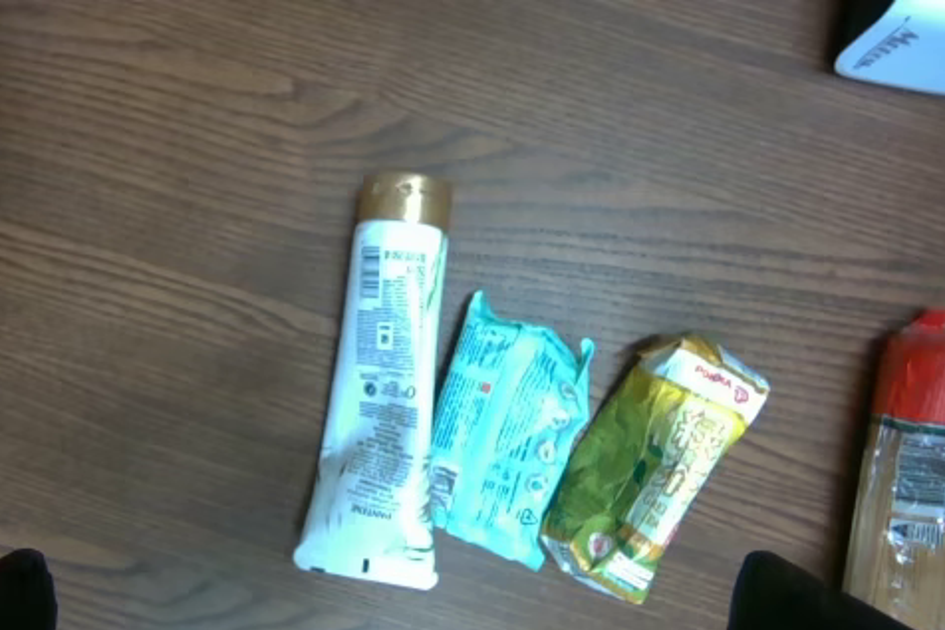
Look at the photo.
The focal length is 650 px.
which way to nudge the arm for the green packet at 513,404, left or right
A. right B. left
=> A. right
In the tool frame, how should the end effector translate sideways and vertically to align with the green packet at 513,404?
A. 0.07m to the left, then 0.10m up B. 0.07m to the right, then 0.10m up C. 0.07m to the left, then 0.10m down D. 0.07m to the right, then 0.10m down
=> D. 0.07m to the right, then 0.10m down
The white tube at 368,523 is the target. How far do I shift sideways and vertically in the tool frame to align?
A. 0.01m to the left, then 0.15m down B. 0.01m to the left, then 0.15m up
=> A. 0.01m to the left, then 0.15m down
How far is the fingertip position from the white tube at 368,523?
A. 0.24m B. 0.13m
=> A. 0.24m
